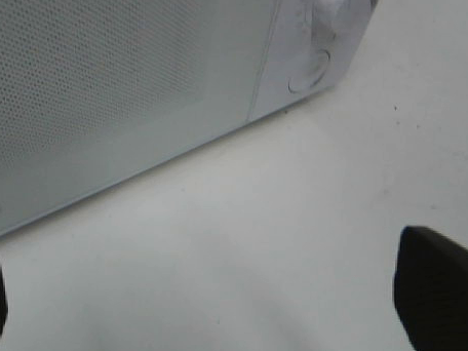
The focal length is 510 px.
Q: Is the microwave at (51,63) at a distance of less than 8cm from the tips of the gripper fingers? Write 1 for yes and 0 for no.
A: 0
